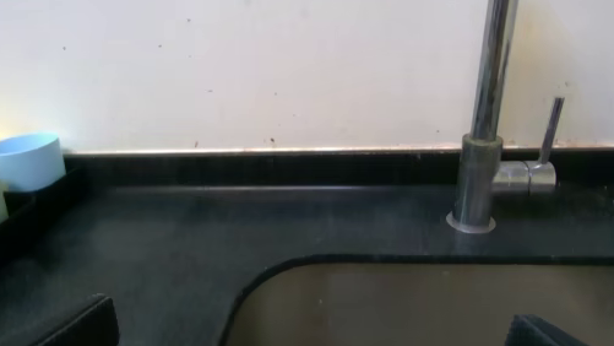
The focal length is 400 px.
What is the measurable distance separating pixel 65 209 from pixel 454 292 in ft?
1.487

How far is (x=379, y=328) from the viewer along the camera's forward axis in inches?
12.44

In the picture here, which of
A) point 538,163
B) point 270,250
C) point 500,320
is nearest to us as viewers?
point 500,320

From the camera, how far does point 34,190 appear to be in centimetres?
47.0

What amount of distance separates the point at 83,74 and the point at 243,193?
0.800 ft

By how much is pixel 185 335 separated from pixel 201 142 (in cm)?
27.5

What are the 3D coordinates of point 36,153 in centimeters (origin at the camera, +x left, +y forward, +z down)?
(31.4, 46.6, -2.2)

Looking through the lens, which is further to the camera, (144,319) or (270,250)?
(270,250)

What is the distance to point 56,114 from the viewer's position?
52.4 centimetres

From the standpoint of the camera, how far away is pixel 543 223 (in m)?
0.419

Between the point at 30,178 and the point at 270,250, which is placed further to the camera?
the point at 30,178

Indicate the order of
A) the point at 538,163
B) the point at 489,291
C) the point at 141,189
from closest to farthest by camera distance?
the point at 489,291 < the point at 538,163 < the point at 141,189

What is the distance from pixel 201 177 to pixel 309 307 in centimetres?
25.9

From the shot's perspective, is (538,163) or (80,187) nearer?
(538,163)

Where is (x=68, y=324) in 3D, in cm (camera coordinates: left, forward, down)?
(4.8, 8.0, 3.1)

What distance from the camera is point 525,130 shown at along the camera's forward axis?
49.7cm

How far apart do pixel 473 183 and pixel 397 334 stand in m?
0.178

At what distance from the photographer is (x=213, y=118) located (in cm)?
50.9

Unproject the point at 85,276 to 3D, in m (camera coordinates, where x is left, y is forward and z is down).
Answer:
(0.216, 0.387, 0.101)

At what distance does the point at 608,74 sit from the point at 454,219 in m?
0.253

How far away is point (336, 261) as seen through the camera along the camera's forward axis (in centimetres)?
37.9

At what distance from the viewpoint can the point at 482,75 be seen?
1.257ft

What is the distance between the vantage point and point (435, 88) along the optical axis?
1.559ft
